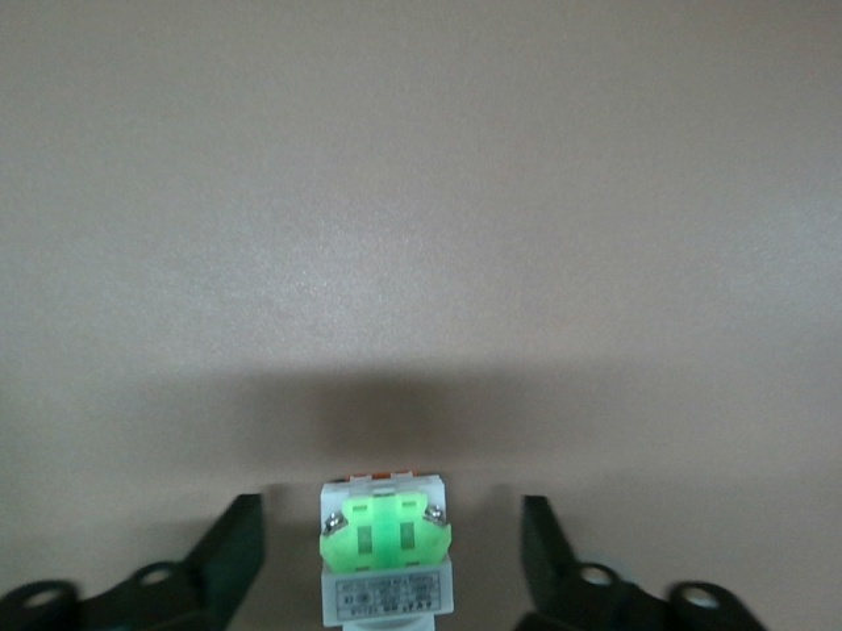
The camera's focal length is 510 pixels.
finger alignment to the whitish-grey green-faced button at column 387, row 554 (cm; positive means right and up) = [-0.1, -0.4]
